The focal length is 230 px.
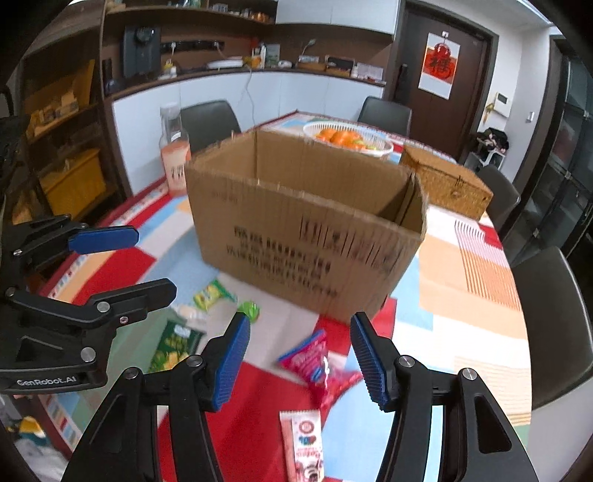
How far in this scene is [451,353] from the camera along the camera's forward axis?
0.764ft

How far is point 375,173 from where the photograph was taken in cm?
26.0

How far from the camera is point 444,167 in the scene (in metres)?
0.449

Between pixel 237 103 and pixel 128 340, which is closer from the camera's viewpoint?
pixel 128 340

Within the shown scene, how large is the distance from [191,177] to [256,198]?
0.077 meters

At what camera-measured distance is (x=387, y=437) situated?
0.165 m

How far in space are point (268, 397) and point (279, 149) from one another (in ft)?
0.992

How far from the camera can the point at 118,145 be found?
651 mm

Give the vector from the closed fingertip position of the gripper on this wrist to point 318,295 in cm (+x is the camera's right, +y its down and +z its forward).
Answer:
(1.8, 0.4, 10.4)

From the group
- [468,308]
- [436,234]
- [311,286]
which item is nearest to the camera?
[311,286]

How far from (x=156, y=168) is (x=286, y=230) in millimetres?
1074

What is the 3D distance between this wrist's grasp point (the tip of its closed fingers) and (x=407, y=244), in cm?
8.9

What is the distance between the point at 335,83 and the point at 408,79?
79.8 centimetres

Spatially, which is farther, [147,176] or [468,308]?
[147,176]

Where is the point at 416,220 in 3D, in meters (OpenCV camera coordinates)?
(0.105, -0.032, 0.186)

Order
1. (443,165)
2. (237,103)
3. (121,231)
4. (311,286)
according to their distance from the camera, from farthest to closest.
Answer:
(237,103)
(443,165)
(311,286)
(121,231)

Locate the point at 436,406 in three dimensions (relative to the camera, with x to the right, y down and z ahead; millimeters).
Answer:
(157, 175, 186)

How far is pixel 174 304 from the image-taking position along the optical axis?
0.822 ft

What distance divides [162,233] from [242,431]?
31.8 cm

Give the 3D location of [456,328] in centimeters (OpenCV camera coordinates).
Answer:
(22.2, 10.4, 25.9)

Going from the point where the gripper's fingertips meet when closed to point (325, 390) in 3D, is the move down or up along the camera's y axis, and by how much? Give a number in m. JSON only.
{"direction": "down", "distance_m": 0.088}

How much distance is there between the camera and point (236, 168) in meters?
0.281

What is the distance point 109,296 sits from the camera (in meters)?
0.084

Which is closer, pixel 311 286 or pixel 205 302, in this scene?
pixel 311 286

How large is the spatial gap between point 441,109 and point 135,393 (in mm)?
2573

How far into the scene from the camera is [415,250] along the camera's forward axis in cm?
15.0

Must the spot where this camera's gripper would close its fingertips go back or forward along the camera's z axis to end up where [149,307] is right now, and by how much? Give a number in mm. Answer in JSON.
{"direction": "back", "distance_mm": 26}
